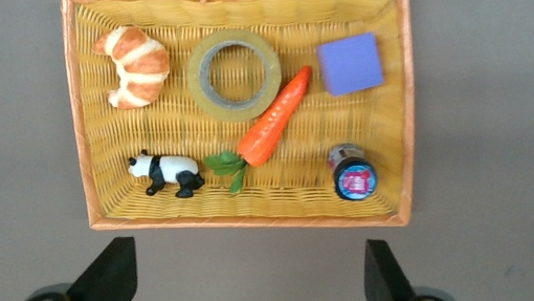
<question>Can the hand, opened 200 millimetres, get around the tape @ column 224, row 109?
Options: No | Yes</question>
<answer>Yes</answer>
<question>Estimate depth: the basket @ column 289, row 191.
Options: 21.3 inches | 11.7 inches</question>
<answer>21.3 inches</answer>
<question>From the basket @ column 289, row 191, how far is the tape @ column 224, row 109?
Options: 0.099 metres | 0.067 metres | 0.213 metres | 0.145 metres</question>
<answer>0.145 metres</answer>
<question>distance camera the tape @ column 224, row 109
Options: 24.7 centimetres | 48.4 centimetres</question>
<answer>48.4 centimetres</answer>
